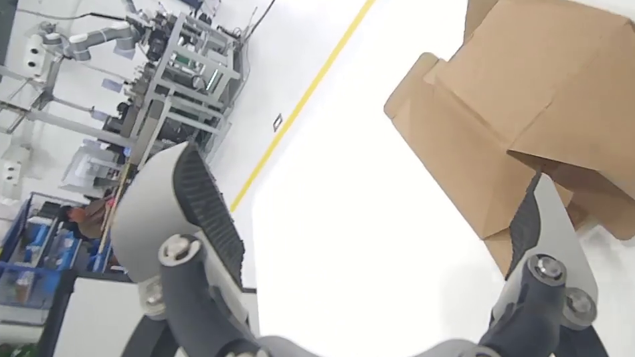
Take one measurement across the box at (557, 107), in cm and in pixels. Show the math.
True size ≈ 14.2 cm
Edge pixels: (463, 217), (632, 22)
Size in pixels = √((632 - 463)² + (217 - 22)²) = 258 px
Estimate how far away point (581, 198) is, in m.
0.16
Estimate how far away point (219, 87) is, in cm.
356.3
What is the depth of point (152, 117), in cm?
327.6
